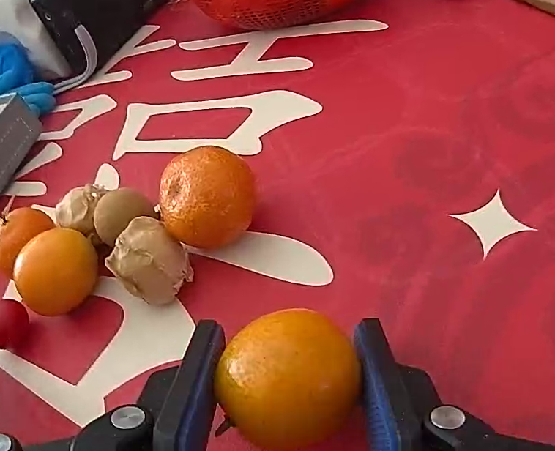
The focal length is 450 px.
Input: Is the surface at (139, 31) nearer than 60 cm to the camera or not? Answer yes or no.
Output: yes
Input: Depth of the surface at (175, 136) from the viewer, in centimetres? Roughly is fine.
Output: 23 cm
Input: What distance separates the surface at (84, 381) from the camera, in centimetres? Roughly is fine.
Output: 15 cm
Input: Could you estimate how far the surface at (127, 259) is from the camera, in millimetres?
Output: 151 mm
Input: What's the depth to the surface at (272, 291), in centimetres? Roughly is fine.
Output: 15 cm
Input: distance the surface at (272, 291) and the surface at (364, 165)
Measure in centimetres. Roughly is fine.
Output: 6 cm
